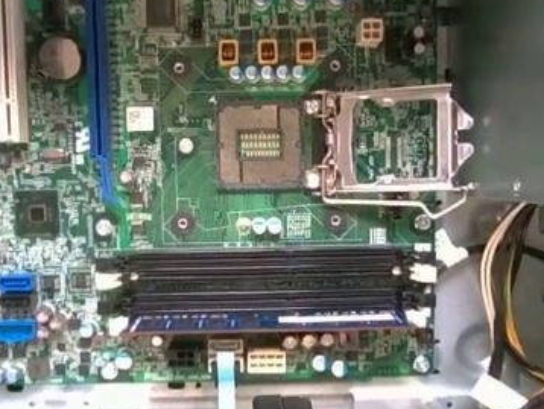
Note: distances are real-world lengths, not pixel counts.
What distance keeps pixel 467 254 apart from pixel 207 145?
0.140m

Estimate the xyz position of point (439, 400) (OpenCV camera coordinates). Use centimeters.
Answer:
(8.7, 10.2, 31.2)

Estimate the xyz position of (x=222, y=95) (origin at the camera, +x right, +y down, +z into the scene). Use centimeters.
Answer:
(-2.4, -5.3, 29.3)

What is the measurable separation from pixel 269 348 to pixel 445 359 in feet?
0.319

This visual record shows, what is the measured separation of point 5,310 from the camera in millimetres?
291

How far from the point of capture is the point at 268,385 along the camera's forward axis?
0.304m

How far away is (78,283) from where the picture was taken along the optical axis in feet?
0.961

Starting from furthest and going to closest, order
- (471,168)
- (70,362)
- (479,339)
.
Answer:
1. (479,339)
2. (70,362)
3. (471,168)

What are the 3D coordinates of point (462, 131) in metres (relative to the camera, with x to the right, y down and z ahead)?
(0.087, -0.033, 0.281)

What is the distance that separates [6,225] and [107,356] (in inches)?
3.24

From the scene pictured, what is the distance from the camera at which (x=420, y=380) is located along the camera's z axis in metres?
0.317

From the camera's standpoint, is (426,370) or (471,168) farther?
(426,370)

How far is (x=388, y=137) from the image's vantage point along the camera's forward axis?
0.299m

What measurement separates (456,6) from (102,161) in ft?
0.608

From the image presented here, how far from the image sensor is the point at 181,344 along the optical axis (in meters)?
0.294

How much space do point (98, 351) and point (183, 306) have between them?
51 mm

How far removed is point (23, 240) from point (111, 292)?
5.3cm

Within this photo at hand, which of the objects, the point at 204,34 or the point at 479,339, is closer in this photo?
the point at 204,34

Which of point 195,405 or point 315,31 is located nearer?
point 315,31

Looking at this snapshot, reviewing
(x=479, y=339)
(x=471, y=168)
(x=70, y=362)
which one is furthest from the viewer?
(x=479, y=339)

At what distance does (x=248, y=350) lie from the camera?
29.1 centimetres

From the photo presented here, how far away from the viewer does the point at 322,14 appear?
292 millimetres

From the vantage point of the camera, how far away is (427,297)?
287mm
